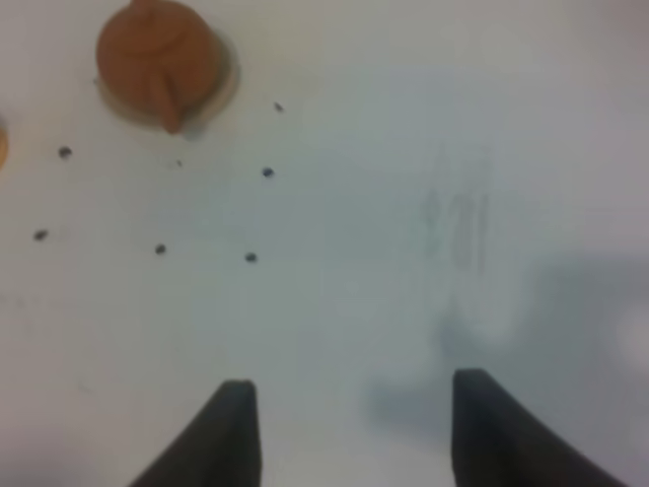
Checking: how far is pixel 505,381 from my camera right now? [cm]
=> 38.6cm
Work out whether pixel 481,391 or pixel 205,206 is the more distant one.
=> pixel 205,206
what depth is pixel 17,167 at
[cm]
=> 45.5cm
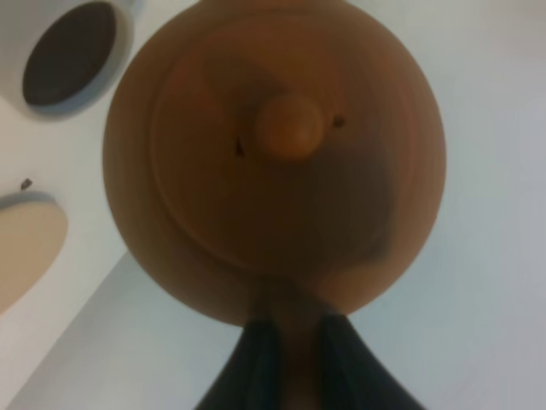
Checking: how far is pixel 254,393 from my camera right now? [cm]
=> 8.4cm
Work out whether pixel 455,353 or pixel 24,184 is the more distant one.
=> pixel 455,353
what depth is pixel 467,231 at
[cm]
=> 44.5cm
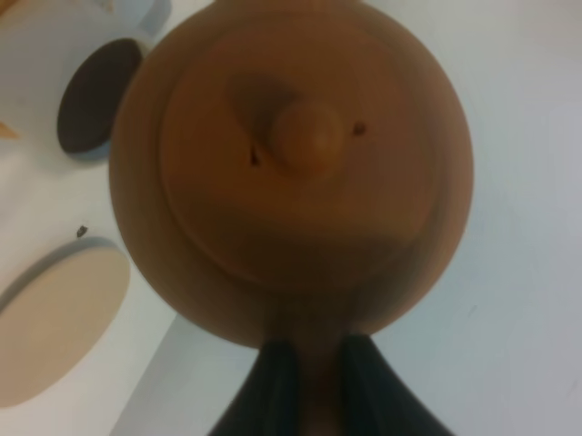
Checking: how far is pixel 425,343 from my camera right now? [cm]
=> 47.6cm
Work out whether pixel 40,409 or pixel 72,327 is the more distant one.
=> pixel 40,409
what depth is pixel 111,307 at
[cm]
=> 33.6cm
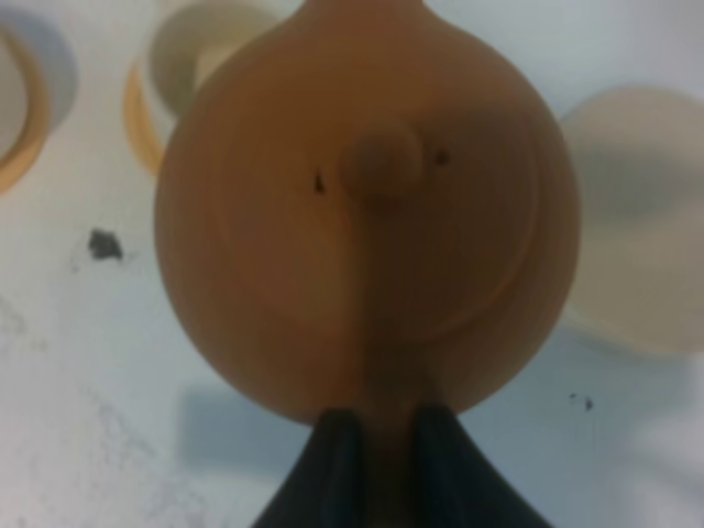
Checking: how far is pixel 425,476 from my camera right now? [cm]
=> 9.7cm
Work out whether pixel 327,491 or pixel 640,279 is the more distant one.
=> pixel 640,279
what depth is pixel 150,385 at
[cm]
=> 20.3cm
